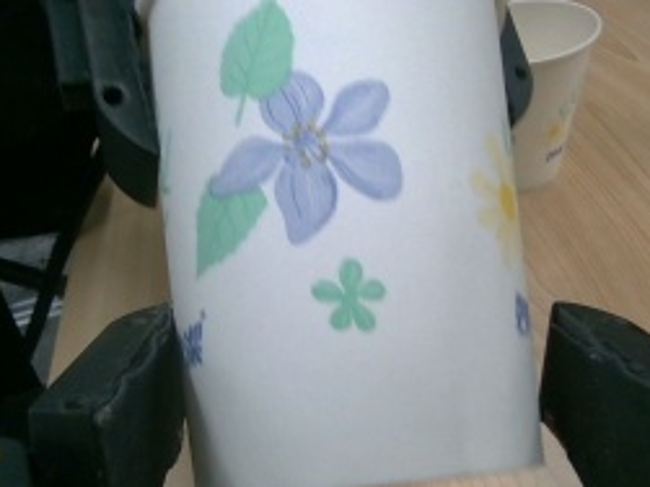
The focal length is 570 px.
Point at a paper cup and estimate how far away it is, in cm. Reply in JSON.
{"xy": [340, 198], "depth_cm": 8.5}
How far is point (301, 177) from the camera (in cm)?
8.6
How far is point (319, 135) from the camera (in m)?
0.086
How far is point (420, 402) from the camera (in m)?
0.083
